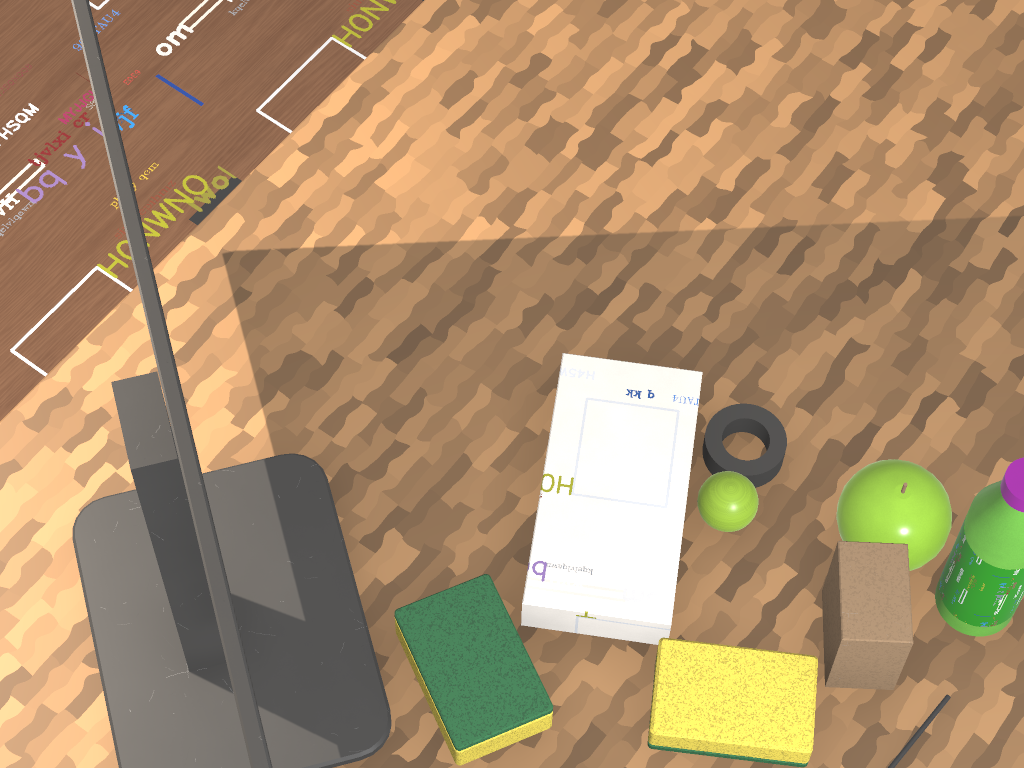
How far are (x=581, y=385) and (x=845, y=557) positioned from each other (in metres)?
0.219

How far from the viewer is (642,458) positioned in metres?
1.431

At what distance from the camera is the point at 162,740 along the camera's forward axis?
1354mm

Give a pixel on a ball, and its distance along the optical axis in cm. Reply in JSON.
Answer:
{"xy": [727, 501], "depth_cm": 141.2}

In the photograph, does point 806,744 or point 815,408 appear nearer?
point 806,744

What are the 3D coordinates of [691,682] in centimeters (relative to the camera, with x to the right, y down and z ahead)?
(11.1, 18.5, 135.9)

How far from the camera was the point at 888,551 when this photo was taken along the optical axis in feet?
4.442

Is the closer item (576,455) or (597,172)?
(576,455)

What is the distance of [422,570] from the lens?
142.6cm

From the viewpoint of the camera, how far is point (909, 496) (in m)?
1.382

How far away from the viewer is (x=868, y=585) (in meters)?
1.342

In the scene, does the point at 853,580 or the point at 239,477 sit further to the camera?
the point at 239,477

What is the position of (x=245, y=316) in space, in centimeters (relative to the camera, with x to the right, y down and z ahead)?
(-18.5, -4.7, 152.3)

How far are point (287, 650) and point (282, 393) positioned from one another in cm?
19.4

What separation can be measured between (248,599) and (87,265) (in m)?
0.993

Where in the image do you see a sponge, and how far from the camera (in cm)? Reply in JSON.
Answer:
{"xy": [473, 669], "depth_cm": 135.7}

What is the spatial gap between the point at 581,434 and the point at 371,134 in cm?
30.9

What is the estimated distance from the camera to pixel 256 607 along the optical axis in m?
1.400

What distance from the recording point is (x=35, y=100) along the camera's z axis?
95.59 inches
